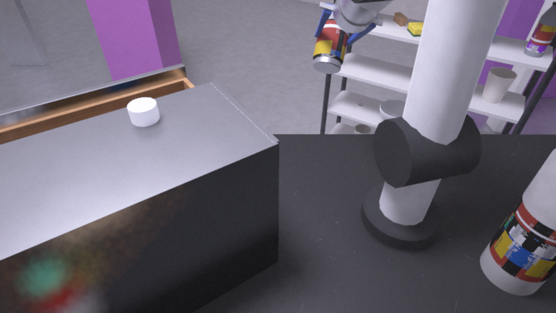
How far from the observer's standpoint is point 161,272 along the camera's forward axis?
425 mm

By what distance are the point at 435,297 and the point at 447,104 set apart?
30.4 centimetres

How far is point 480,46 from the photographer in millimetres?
404

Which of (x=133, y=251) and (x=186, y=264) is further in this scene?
(x=186, y=264)

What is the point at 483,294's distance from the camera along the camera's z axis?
21.34 inches

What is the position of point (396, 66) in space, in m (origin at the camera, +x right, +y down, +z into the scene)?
(0.472, -0.361, 1.374)

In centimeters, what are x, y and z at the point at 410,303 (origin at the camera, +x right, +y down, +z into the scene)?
(20.4, 22.7, 53.0)

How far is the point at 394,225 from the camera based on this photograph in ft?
1.968

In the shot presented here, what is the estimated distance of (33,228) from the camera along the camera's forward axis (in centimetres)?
32.0

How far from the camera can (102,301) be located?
0.394 meters

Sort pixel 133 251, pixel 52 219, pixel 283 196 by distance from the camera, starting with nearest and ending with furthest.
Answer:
1. pixel 52 219
2. pixel 133 251
3. pixel 283 196

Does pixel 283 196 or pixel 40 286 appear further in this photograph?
pixel 283 196

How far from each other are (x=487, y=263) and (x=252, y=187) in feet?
1.366

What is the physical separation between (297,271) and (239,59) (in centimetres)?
232.4

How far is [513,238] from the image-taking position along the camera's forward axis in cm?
50.1

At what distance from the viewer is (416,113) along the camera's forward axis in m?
0.478

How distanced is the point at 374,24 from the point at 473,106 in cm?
65.5
